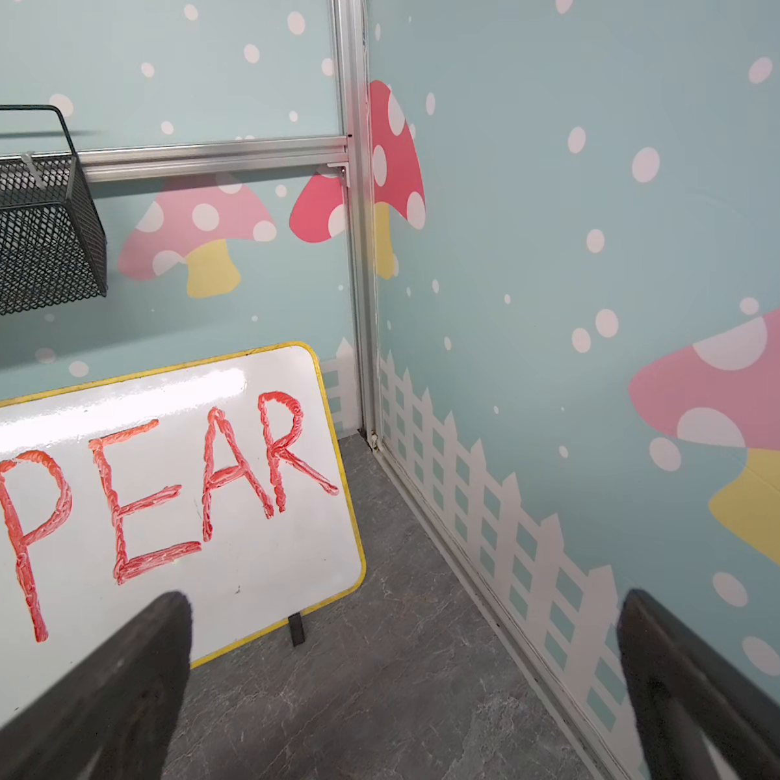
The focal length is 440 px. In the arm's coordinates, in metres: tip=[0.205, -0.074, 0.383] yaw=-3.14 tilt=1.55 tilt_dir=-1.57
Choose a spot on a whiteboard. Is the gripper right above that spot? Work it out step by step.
Whiteboard: pixel (142, 486)
Going straight down, the gripper lands: below the image
Error right in the image ≈ -0.270 m
Error up in the image ≈ 0.279 m
Image right, in the arm's axes = (cos(yaw), sin(yaw)) = (cos(-3.14), sin(-3.14)) = (-1.000, -0.002)
Image up, in the arm's axes = (-sin(yaw), cos(yaw)) = (0.002, -1.000)
Move = error right × image right + error up × image up = -0.270 × (-1.000, -0.002) + 0.279 × (0.002, -1.000) = (0.271, -0.278) m
New position = tip + move = (0.205, -0.074) + (0.271, -0.278) = (0.476, -0.352) m
Length of the move = √(0.271² + (-0.278)²) = 0.388 m
Lined up (within 0.02 m)? 0.388 ≥ 0.02, so no
